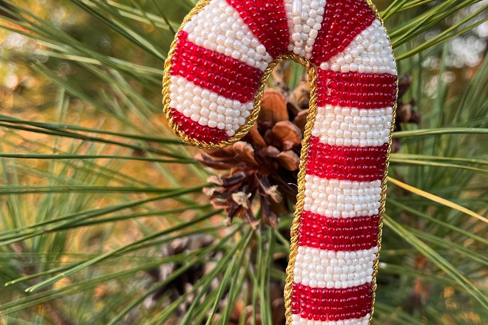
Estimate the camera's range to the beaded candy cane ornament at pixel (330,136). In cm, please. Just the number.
22.5

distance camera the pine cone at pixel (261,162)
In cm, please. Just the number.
25.4

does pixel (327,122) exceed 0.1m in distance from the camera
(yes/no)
yes

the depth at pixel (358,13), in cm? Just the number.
22.3

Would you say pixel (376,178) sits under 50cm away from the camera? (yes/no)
yes

